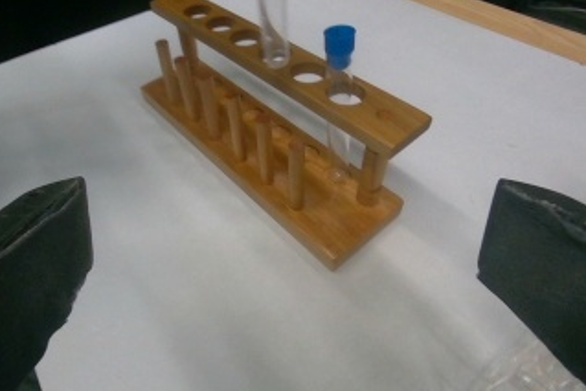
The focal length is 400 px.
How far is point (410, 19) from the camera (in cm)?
44.9
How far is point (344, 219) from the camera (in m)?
0.255
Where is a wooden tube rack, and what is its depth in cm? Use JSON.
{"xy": [331, 212], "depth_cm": 26.0}
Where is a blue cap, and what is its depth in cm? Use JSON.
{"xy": [340, 33], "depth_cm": 20.6}
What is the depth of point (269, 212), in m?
0.275
